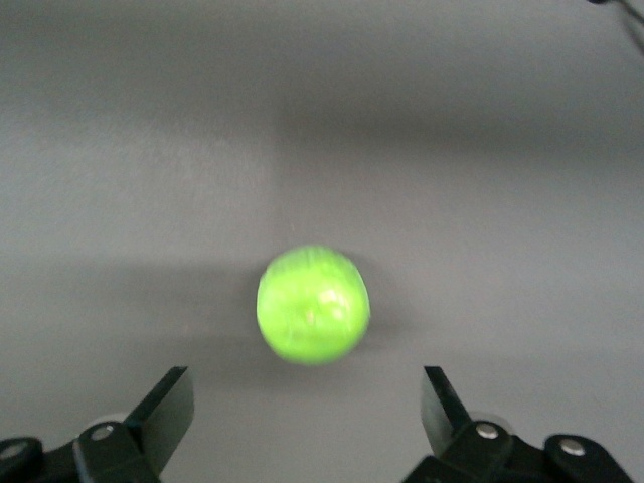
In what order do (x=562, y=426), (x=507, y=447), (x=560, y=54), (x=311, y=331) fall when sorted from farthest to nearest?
(x=562, y=426) → (x=560, y=54) → (x=311, y=331) → (x=507, y=447)

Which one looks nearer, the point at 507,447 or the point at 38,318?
the point at 507,447

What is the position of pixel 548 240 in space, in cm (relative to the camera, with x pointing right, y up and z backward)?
(16.6, 0.2, -28.6)

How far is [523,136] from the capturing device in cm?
28.0

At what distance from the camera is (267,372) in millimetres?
298

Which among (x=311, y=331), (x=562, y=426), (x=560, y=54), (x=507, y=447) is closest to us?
(x=507, y=447)

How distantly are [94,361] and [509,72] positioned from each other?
379 millimetres

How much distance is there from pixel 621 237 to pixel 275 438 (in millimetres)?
301

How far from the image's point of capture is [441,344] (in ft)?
0.963

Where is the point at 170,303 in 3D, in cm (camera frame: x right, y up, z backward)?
(-11.7, -4.6, -29.5)

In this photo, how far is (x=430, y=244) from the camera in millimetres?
288

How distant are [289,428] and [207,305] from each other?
4.50 inches

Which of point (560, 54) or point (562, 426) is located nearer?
point (560, 54)

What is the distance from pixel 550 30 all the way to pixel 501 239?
15.3cm

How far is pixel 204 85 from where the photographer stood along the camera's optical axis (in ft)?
0.924

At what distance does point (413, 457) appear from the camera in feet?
0.987

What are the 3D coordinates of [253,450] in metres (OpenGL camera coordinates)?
(-0.056, -0.162, -0.303)

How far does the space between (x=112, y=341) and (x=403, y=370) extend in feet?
0.736

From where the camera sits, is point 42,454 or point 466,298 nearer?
point 42,454

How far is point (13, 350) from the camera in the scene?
0.300m

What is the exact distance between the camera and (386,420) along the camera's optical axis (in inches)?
11.76

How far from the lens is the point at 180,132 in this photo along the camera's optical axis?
28.4cm

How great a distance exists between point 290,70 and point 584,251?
25.3 centimetres
